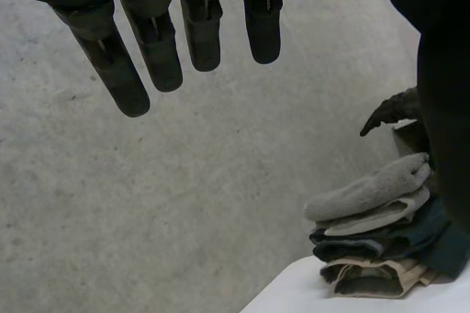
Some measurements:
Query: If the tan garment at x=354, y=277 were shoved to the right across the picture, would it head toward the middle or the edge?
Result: the edge
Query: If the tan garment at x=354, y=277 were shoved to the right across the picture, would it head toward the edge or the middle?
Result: the edge
